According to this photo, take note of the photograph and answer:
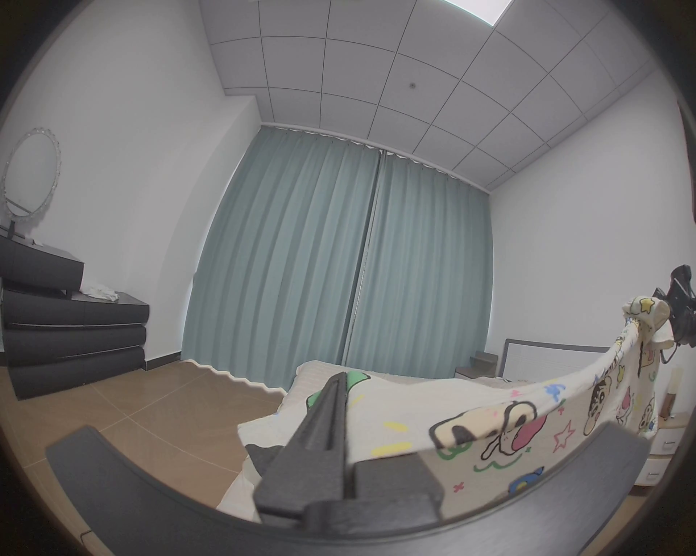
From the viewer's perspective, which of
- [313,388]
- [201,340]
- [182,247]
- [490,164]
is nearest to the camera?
[313,388]

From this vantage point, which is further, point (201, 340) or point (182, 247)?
point (201, 340)

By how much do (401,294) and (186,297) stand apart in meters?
2.15

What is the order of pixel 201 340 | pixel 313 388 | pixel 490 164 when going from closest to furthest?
pixel 313 388 < pixel 201 340 < pixel 490 164

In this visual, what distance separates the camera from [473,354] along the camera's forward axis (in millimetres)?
1881

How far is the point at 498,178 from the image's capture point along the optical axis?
1930 mm

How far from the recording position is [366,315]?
5.768 ft

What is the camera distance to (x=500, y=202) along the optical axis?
199.7 centimetres

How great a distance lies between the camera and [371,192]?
1971 millimetres

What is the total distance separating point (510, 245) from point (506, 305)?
0.71 meters

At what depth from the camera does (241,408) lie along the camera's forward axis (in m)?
1.13

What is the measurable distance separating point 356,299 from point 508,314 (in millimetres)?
1717

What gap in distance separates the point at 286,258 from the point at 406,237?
1.26 metres

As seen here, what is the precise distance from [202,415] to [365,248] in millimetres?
1908

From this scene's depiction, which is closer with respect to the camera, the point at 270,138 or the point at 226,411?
the point at 226,411

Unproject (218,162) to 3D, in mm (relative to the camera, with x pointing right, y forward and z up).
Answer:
(-1271, 1443, 1137)

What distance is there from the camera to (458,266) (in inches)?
78.23

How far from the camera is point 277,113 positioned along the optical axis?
69.32 inches

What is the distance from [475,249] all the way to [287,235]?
7.231ft

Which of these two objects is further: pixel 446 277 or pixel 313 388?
pixel 446 277

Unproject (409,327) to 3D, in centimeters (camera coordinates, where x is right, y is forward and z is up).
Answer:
(62.5, 180.9, -50.6)

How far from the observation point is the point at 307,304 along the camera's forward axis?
1.71 metres

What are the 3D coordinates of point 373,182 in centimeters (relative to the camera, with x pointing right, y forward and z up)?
(29.7, 199.5, 108.1)
